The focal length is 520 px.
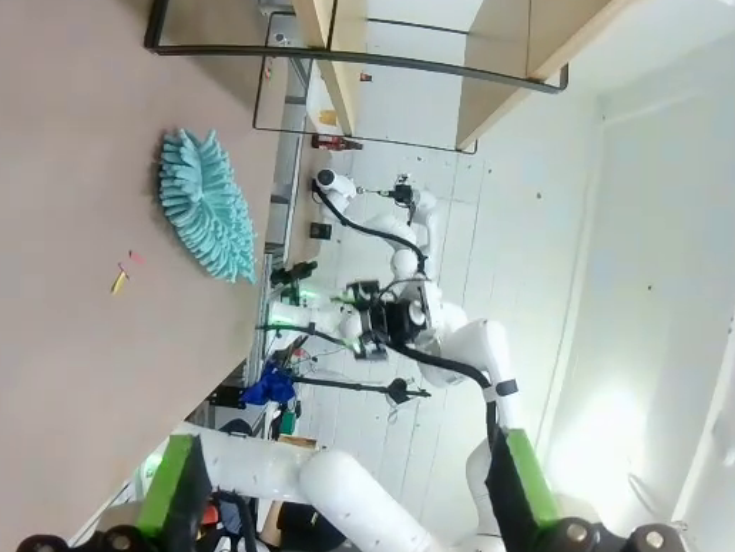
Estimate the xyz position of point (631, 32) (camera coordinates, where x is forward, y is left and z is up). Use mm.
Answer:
(2216, -1364, 1262)

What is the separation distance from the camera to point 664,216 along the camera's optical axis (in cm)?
237.1

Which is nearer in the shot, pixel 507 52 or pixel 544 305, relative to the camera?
pixel 507 52

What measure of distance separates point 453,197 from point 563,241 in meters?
0.787

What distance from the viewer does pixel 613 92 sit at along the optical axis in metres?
2.964

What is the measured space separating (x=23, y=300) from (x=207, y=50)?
246mm

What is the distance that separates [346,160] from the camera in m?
3.209

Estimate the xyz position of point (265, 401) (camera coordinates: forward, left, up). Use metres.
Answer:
(2.170, 0.441, -0.543)

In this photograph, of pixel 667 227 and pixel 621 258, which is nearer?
pixel 667 227

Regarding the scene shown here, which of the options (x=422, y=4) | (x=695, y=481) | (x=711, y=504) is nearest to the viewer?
(x=711, y=504)

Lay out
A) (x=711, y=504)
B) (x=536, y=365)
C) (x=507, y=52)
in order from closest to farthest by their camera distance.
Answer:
(x=507, y=52) → (x=711, y=504) → (x=536, y=365)

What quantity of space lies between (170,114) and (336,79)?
0.168 m

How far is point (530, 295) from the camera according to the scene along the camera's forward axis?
10.808 feet

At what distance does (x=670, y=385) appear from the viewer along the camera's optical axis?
6.971 feet

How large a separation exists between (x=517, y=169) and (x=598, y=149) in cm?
60.2

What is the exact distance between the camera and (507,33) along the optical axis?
448mm

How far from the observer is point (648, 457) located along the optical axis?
2165 millimetres

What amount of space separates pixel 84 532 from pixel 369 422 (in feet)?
10.482

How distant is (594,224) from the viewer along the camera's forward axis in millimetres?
3139

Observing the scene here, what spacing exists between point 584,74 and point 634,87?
330mm

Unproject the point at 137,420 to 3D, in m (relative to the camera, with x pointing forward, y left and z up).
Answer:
(0.477, 0.235, -0.146)

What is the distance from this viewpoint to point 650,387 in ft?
7.504

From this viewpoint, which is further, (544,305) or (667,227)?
(544,305)
